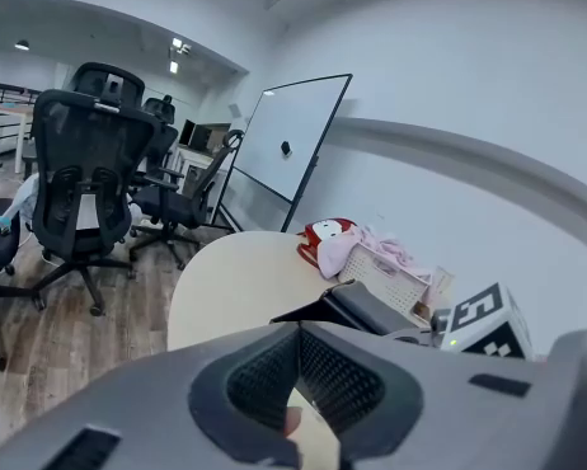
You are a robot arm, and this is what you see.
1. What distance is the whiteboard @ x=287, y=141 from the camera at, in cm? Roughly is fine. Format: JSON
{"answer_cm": 126}
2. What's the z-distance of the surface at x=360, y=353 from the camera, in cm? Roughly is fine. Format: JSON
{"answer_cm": 7}
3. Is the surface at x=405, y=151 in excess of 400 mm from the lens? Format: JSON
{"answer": true}
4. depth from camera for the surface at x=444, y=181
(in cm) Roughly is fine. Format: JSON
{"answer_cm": 77}
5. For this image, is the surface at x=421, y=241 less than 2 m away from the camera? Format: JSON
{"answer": true}
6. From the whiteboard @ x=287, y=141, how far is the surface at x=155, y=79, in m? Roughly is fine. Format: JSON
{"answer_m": 4.13}
